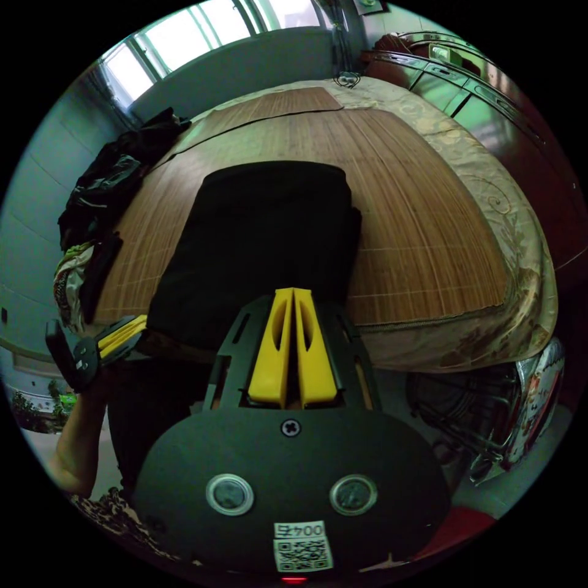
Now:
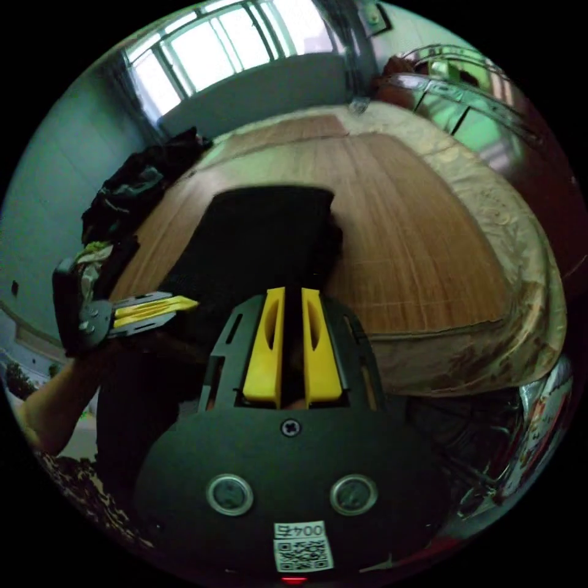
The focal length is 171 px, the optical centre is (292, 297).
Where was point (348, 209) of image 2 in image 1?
[360, 190]
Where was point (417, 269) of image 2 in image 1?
[433, 255]
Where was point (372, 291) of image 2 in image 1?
[396, 279]
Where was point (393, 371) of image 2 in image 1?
[413, 353]
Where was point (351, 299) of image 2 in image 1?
[376, 288]
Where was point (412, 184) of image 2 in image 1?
[418, 166]
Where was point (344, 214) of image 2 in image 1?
[357, 194]
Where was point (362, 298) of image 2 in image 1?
[387, 286]
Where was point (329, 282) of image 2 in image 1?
[354, 270]
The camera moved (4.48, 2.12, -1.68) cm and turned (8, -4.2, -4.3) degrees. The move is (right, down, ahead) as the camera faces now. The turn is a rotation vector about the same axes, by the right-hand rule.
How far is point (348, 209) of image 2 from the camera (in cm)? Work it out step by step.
Same point in image 1: (360, 190)
Lens distortion: too large to triangulate
Depth ≈ 27.2 cm
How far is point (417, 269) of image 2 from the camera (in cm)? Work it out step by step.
Same point in image 1: (433, 255)
Lens distortion: too large to triangulate
Depth ≈ 19.2 cm
